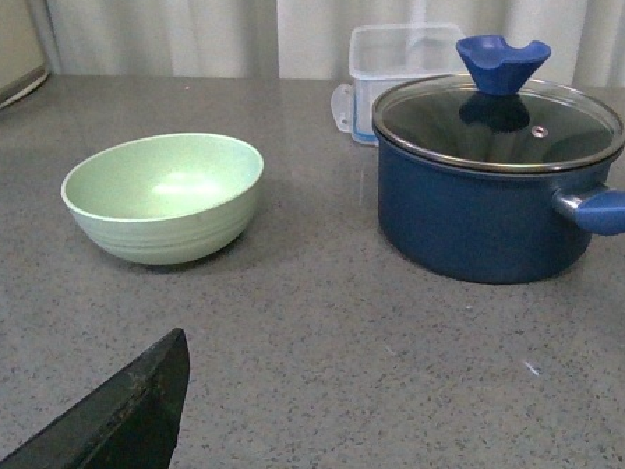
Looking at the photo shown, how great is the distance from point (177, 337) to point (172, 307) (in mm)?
270

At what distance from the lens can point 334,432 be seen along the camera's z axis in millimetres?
271

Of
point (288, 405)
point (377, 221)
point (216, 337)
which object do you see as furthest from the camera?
point (377, 221)

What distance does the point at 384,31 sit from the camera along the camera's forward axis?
70.9 cm

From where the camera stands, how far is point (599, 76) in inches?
28.50

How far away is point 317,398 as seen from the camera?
28.9 centimetres

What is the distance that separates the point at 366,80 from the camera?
53.0 centimetres

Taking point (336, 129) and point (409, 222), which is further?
point (336, 129)

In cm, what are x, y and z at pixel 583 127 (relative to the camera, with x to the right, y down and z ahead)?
(17.7, -7.0, 34.7)

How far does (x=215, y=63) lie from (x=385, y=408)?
1.991 ft

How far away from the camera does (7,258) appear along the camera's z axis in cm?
41.9

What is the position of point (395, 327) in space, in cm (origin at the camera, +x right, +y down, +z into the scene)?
(5.0, 5.5, 33.1)

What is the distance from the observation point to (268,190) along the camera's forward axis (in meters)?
0.487

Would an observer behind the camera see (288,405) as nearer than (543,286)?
Yes

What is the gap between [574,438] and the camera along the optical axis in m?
0.256

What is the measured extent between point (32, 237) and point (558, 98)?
40.7cm

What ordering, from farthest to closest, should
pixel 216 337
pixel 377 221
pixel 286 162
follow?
pixel 286 162 → pixel 377 221 → pixel 216 337

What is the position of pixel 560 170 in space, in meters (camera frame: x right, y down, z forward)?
(0.143, -0.037, 0.308)

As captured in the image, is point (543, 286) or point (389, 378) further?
point (543, 286)

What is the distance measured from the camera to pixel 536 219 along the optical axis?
1.069ft

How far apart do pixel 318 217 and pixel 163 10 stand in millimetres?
456

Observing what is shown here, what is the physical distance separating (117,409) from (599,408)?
26.4cm

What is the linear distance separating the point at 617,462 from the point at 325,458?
0.134 meters
